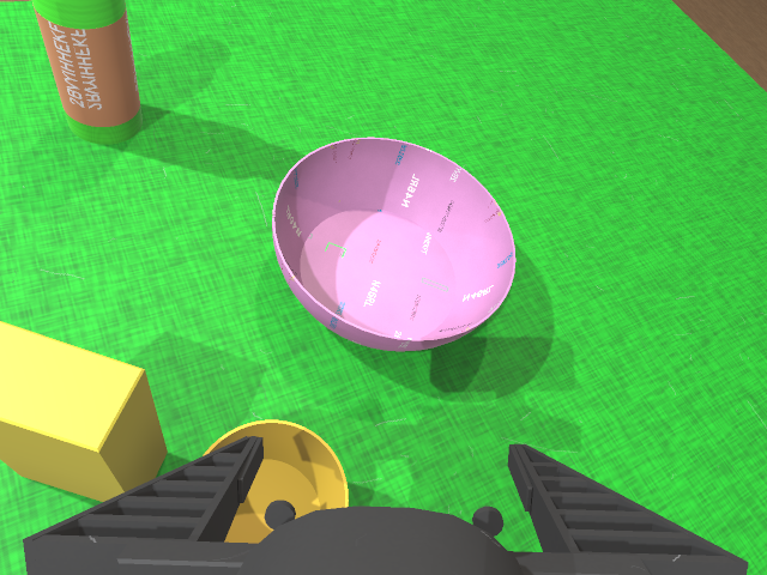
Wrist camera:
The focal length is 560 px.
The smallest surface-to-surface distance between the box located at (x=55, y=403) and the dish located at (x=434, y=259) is 9.0 cm.
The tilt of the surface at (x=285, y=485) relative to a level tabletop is 0 degrees.
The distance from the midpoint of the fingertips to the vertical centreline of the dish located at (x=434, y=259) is 16.2 cm.
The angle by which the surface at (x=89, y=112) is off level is 90 degrees.
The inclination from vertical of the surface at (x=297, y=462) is 5 degrees.
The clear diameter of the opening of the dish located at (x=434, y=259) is 14.1 cm.
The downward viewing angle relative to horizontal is 55 degrees.
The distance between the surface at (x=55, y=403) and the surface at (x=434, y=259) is 24.7 cm.
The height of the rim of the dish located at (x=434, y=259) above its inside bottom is 4.6 cm.
